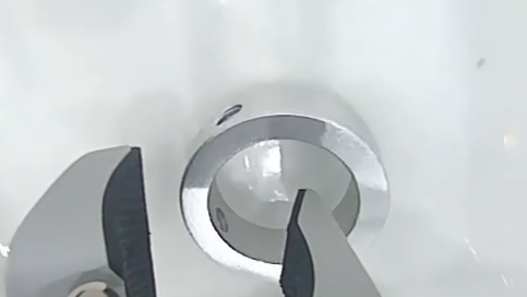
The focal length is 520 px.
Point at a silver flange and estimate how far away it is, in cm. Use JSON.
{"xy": [275, 142], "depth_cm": 13.0}
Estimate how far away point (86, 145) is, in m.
0.141
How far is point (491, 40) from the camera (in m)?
0.116
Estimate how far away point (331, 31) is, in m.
0.118
